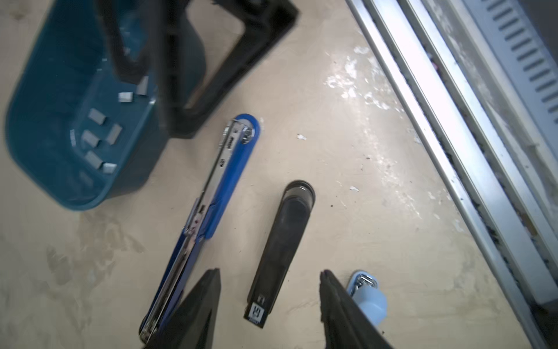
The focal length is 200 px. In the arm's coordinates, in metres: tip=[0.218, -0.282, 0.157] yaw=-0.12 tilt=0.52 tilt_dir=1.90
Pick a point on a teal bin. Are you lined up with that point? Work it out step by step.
Teal bin: at (68, 84)
Where the gripper would land: (288, 229)
Offset right in the image ≈ -0.291 m
Offset up in the image ≈ 0.154 m
Image right, in the arm's axes = (cos(yaw), sin(yaw)) = (cos(-0.12), sin(-0.12)) = (0.993, -0.120)
Image up, in the arm's axes = (-sin(yaw), cos(yaw)) = (0.120, 0.993)
Move = offset right · image right + offset up · image up = -0.291 · (0.993, -0.120) + 0.154 · (0.120, 0.993) = (-0.270, 0.188) m
Goal = tip + move = (0.218, -0.282) + (-0.270, 0.188) = (-0.052, -0.094) m
Distance to move = √((-0.270)² + 0.188²) = 0.329 m
Lined up (within 0.02 m)? 0.329 ≥ 0.02, so no
